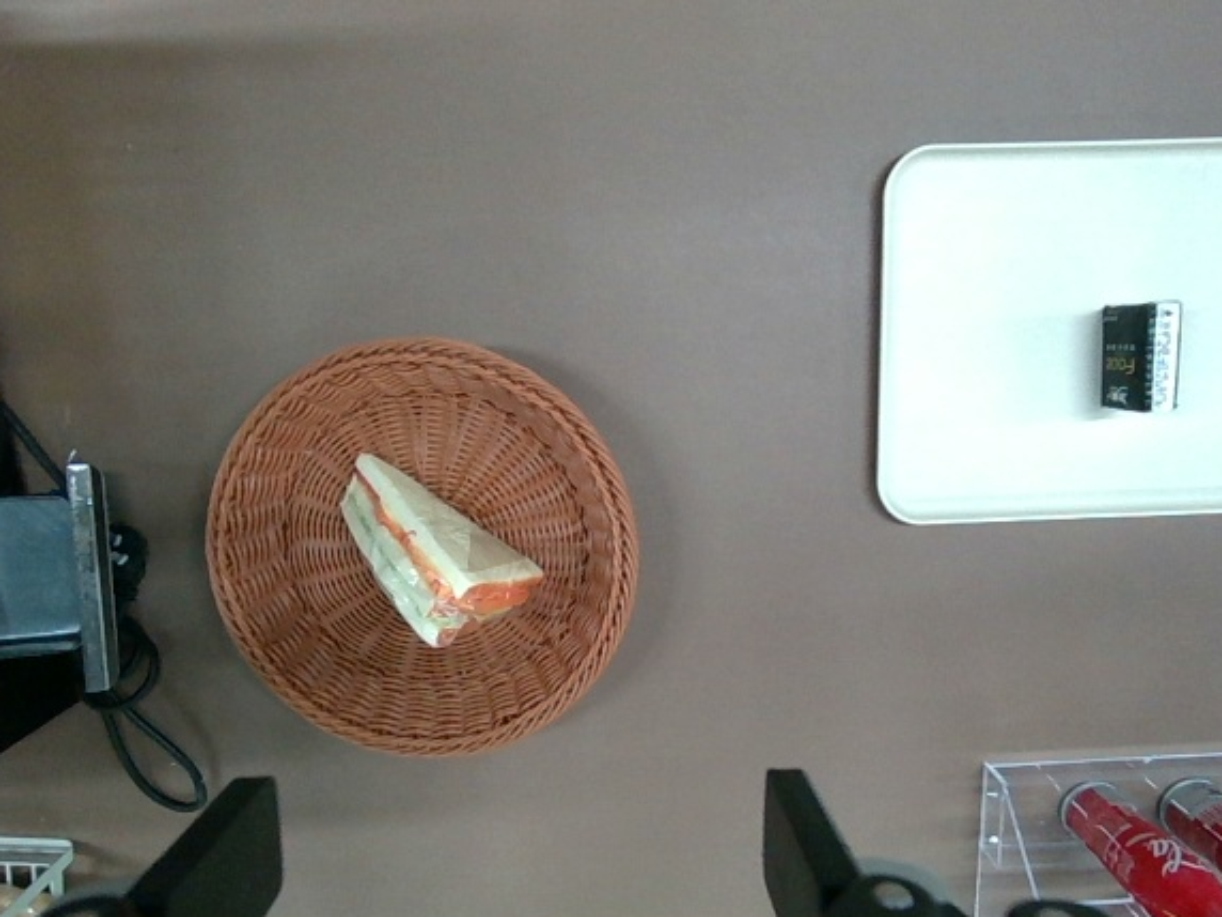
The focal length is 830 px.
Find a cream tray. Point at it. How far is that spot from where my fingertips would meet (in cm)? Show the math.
Where the fingertips would meet: at (574, 772), depth ≈ 16.3 cm
Cream tray: at (973, 411), depth ≈ 60.6 cm
Ahead = object depth - fingertip depth = 60.6 - 16.3 = 44.3 cm
Right of the fingertips ≈ 25.9 cm
Down from the fingertips ≈ -12.2 cm
Straight-line distance = √(ahead² + right² + down²) = √(44.3² + 25.9² + (-12.2)²) = 52.7 cm
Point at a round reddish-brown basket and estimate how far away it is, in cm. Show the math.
Location: (289, 646)
Edges: (206, 547), (637, 547)
Apparent size = 637 - 206 = 431 px
Real size ≈ 29.1 cm
Depth = focal length · real size / apparent size = 830 · 29.1 / 431 = 56.0 cm
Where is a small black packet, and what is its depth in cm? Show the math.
Location: (1139, 355)
Edges: (1140, 304), (1140, 411)
Apparent size = 411 - 304 = 107 px
Real size ≈ 7.2 cm
Depth = focal length · real size / apparent size = 830 · 7.2 / 107 = 55.9 cm
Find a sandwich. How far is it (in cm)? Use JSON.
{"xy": [434, 550], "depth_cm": 50.8}
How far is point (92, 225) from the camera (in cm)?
56.9
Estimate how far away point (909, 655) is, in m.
0.645
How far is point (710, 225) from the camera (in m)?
0.578
